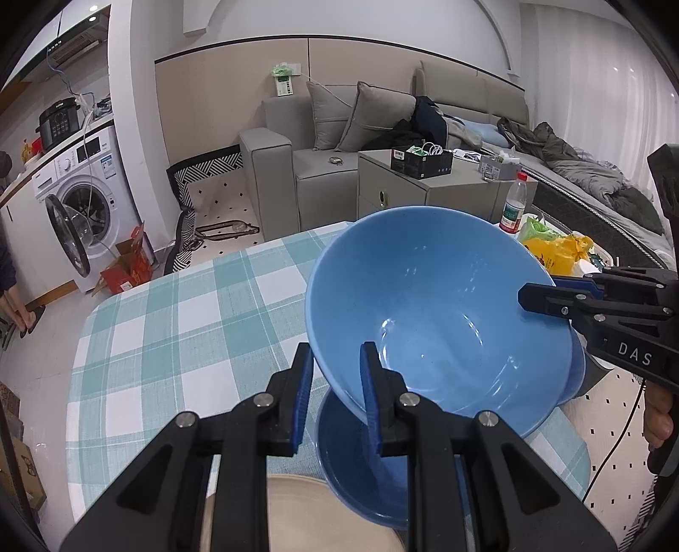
Pixel (529, 234) closer than 140 cm to the lens?
Yes.
Depth to pixel (413, 197), please. (in centimeters) Round it.
Roughly 73 cm.
Find the difference in distance from the camera, the checked tabletop near (178, 323) versus the large blue bowl near (437, 314). (in centimeters) Round it.
Roughly 17 cm.
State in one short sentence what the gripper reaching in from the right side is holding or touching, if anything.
It is holding the rim of a blue bowl.
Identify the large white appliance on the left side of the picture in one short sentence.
It is a front-loading washing machine with its door open.
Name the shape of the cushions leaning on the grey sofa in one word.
Square
